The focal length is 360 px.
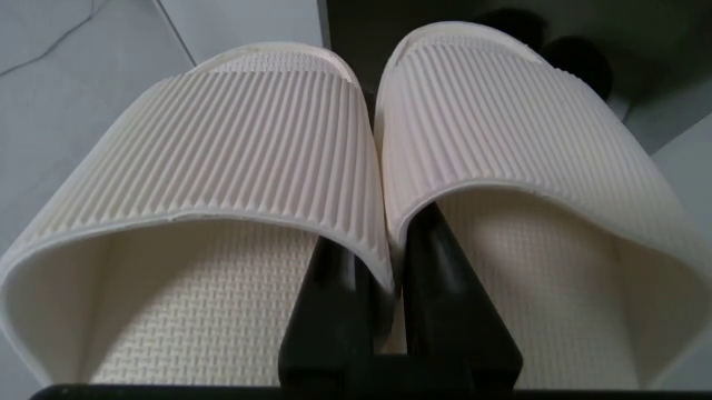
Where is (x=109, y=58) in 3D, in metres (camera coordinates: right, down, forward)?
(-0.732, -0.417, 1.091)

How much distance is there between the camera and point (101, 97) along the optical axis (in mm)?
1019

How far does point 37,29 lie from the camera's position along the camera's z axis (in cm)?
118.4

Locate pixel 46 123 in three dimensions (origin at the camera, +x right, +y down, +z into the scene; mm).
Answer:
(-837, -198, 989)

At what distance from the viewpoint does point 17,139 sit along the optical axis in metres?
0.974

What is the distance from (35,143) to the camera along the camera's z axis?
3.151 ft

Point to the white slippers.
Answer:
[256, 145]

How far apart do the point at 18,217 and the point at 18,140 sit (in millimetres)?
241

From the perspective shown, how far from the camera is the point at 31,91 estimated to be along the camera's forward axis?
1052 millimetres

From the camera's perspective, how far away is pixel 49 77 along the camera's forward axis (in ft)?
3.532

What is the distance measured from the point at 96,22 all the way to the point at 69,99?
0.326 m

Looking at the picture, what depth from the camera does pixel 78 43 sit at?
113.4 centimetres

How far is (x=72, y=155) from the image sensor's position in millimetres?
932
